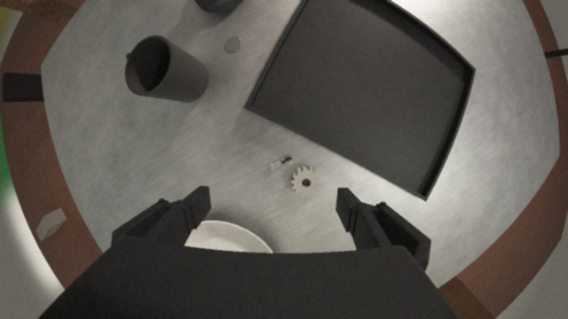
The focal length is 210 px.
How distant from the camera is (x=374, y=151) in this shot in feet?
0.92

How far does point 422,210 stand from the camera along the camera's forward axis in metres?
0.30

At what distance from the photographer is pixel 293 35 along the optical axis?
0.836ft

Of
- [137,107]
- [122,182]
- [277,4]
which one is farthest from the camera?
[122,182]

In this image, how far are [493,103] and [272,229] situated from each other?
0.49 m

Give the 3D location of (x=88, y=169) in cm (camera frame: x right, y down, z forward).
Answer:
(-40.5, 2.1, 30.3)

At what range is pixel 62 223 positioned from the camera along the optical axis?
1352 millimetres

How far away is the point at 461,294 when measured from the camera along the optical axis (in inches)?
28.93

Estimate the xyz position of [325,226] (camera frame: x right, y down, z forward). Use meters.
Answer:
(0.062, 0.101, 0.304)

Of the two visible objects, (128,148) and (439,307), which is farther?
(128,148)

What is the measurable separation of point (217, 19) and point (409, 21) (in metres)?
0.30

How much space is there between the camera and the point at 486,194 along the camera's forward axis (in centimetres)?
29.0

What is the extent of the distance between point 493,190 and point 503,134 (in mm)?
123

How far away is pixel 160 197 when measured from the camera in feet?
1.00

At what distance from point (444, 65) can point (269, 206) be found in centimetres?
36.6

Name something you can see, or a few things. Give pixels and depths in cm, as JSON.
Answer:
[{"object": "tray", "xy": [368, 88], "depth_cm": 26.5}, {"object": "coin", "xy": [232, 43], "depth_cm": 26.0}, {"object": "gear", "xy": [308, 185], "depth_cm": 27.9}, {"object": "mug", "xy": [154, 66], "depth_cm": 22.0}, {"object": "bolt", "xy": [280, 163], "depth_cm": 28.1}]

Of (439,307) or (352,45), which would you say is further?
(352,45)

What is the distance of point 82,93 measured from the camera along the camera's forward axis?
27.6 cm
